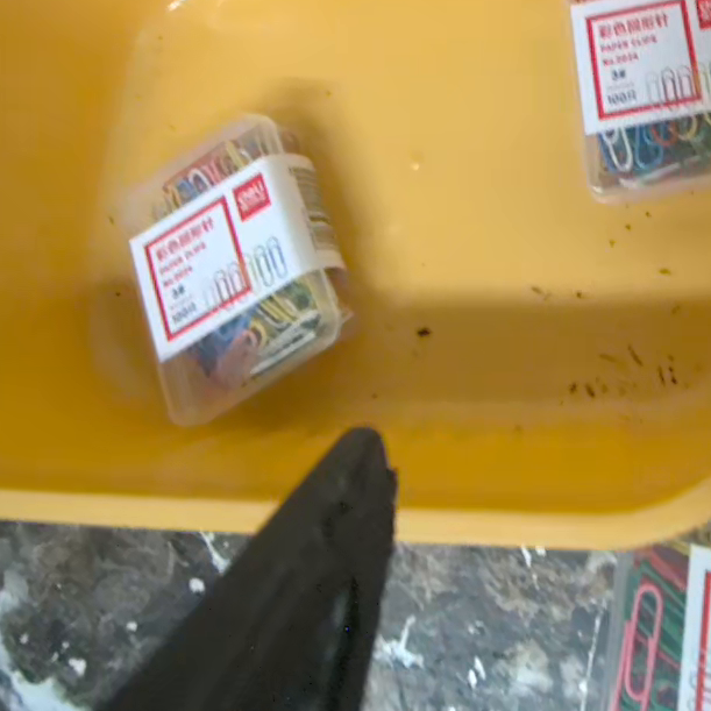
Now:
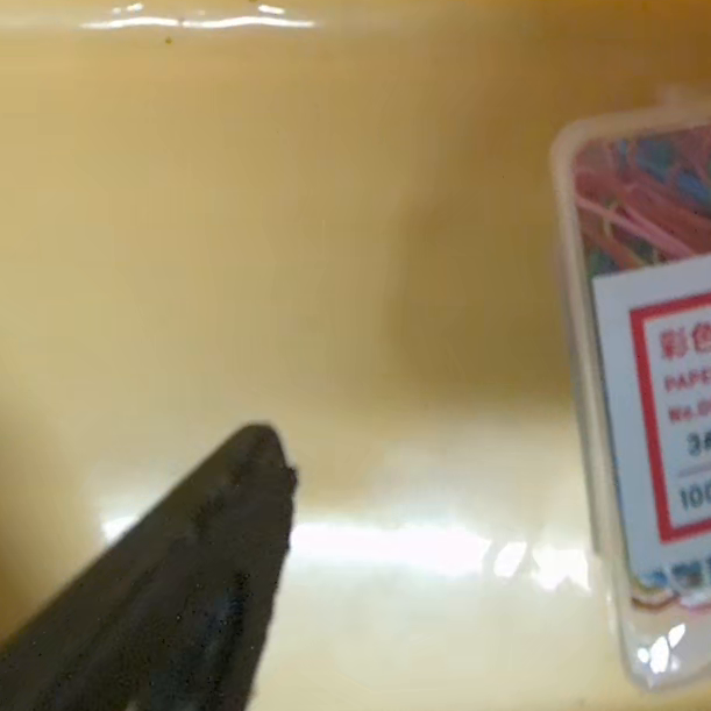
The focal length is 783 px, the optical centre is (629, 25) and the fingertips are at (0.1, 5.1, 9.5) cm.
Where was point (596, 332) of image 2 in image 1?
[573, 30]
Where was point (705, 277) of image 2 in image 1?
[621, 3]
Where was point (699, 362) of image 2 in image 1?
[617, 39]
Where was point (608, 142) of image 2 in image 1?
out of view
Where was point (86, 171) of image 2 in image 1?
[388, 16]
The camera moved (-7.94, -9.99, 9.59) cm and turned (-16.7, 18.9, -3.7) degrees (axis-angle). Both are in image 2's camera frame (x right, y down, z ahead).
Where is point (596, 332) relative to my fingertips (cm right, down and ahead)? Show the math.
In image 1: (573, 30)
Lens distortion: small
Corrected for the turn = (573, 30) rotated by (16.7, -18.9, 3.7) degrees = (294, -230)
Shift in y = -230 - 332 = -562 px
Pixels from centre = -230 - 25 = -255 px
Depth = (focal length × move down - pixels from centre × move ahead) / shift = (783 × (-9.99) - (-255) × 9.59) / (-562) = (-7822.17 - (-2445.45)) / (-562) = -5376.72 / (-562) = 9.6 cm
Right of the camera ≈ -0.4 cm
Down from the camera ≈ 3.5 cm
From the fingertips = (right, down, depth) - fingertips = (-0.4, 3.5, 9.6) - (0.1, 5.1, 9.5) = (-0.5, -1.6, 0.1) cm
Would the fingertips close on that exact spot? maybe
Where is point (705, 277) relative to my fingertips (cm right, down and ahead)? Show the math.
In image 1: (621, 3)
Lens distortion: small
Corrected for the turn = (621, 3) rotated by (16.7, -18.9, 3.7) degrees = (352, -255)
Shift in y = -255 - 277 = -532 px
Pixels from centre = -255 - 25 = -280 px
Depth = (focal length × move down - pixels from centre × move ahead) / shift = (783 × (-9.99) - (-280) × 9.59) / (-532) = (-7822.17 - (-2685.2)) / (-532) = -5136.97 / (-532) = 9.7 cm
Right of the camera ≈ 0.9 cm
Down from the camera ≈ 2.9 cm
From the fingertips = (right, down, depth) - fingertips = (0.9, 2.9, 9.7) - (0.1, 5.1, 9.5) = (0.8, -2.2, 0.2) cm
Would the fingertips close on that exact spot? no
